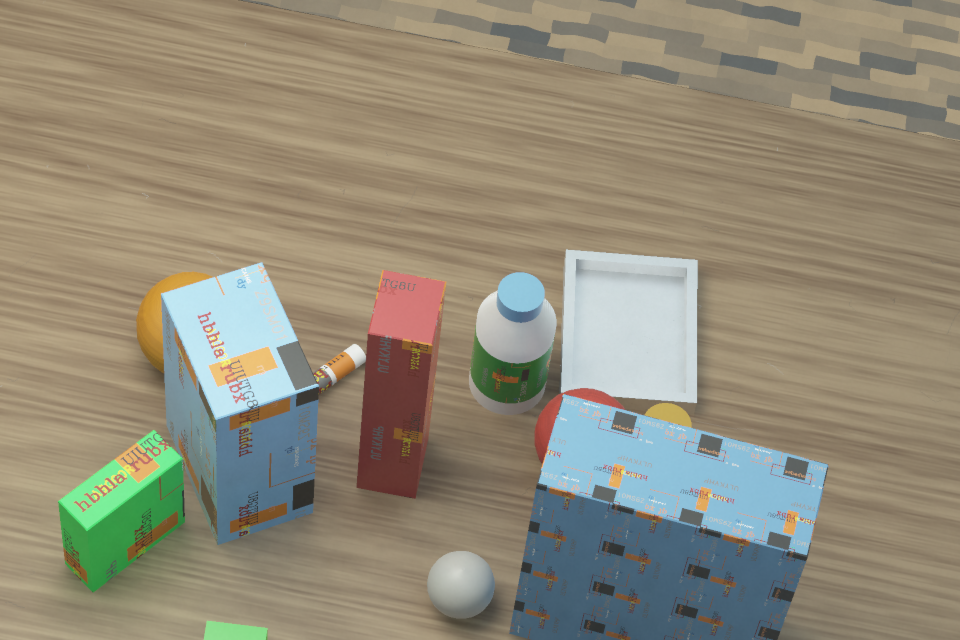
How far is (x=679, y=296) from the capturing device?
6.291 feet

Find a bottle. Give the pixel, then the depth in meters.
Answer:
[512,346], 1.793 meters

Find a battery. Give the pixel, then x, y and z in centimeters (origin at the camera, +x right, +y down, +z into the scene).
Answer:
(339, 367), at (-9.3, 3.1, 185.5)

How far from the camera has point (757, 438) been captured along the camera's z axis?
6.118 ft

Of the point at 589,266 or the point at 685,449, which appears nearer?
the point at 685,449

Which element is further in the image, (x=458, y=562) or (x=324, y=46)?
(x=324, y=46)

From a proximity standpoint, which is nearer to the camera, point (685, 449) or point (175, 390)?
point (685, 449)

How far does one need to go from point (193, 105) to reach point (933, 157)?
52.9 centimetres

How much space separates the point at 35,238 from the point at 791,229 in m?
0.524

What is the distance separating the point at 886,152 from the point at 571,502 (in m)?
0.505

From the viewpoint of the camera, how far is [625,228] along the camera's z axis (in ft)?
6.393

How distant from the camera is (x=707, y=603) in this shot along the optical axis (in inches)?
65.85

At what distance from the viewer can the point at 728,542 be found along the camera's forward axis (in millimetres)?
1607

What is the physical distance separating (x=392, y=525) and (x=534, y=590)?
0.134 meters

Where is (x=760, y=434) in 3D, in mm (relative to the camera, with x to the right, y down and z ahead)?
(187, 76, 1867)

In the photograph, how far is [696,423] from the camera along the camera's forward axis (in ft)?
6.127

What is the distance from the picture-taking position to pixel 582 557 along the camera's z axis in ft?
5.467

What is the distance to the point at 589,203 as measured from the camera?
195.8 cm

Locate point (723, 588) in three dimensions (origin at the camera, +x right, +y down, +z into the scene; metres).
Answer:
(0.144, 0.159, 1.652)
